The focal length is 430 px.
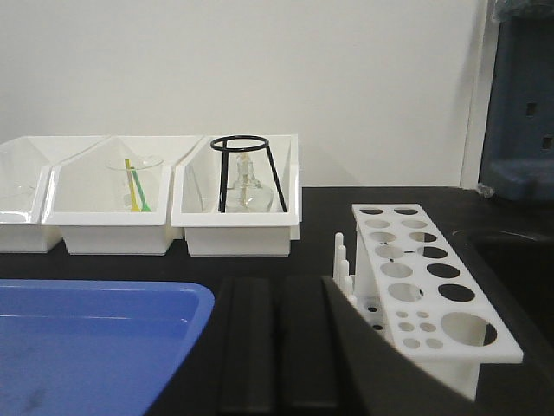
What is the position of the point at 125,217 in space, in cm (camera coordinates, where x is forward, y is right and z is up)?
(52.2, -18.3, -2.7)

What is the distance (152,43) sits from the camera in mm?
728

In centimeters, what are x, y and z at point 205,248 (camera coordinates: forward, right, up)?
(54.2, -9.1, -6.6)

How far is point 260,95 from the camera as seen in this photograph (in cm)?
74.5

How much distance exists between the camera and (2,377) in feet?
1.20

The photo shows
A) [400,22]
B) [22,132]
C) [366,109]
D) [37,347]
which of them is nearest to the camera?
[37,347]

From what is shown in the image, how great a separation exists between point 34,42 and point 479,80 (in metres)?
0.75

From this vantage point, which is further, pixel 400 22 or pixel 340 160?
pixel 340 160

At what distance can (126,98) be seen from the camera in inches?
30.04

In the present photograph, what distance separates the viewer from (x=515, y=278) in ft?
1.94

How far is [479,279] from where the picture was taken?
485 mm

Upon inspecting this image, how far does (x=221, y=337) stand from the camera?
0.285 ft

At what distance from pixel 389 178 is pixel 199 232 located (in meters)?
0.40

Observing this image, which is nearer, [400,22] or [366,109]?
[400,22]

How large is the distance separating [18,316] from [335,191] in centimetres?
51.1

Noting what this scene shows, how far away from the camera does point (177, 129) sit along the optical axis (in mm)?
776

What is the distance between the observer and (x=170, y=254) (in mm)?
558

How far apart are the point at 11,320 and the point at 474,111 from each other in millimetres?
714

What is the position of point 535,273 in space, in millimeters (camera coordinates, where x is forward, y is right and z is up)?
(588, 350, -105)

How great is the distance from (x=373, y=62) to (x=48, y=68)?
1.842 feet

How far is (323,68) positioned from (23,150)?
515mm

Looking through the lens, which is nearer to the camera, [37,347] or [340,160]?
[37,347]

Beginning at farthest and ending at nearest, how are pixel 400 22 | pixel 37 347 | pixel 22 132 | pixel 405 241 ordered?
pixel 22 132 → pixel 400 22 → pixel 37 347 → pixel 405 241
